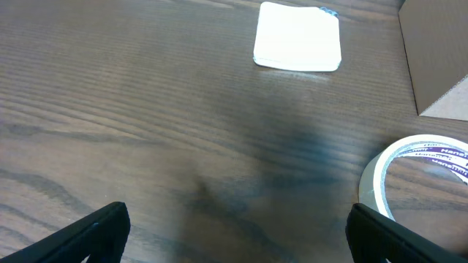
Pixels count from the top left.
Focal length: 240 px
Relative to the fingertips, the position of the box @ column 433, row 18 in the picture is higher.
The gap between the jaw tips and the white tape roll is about 16.3 centimeters.
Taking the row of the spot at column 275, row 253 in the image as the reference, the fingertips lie above it.
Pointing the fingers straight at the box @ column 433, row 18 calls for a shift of 16.2 centimeters to the right and 7.1 centimeters up.
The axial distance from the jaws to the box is 14.4 centimeters.
